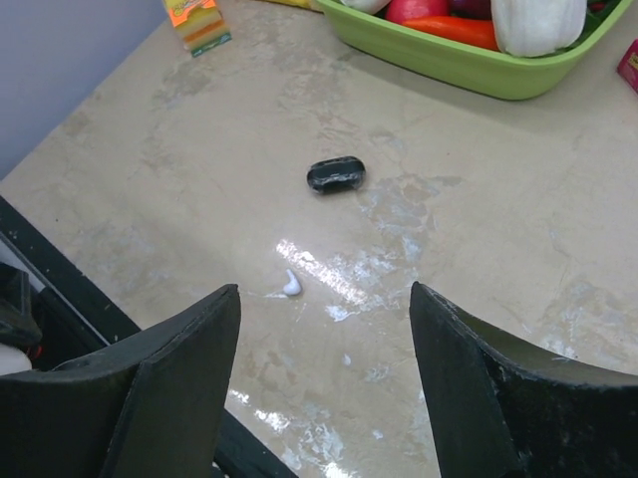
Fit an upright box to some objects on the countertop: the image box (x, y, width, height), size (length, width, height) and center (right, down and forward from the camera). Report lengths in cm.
- black glossy object: [307, 156, 59, 38], [6.4, 3.4, 2.5], [2.0, -7.0, 44.8] cm

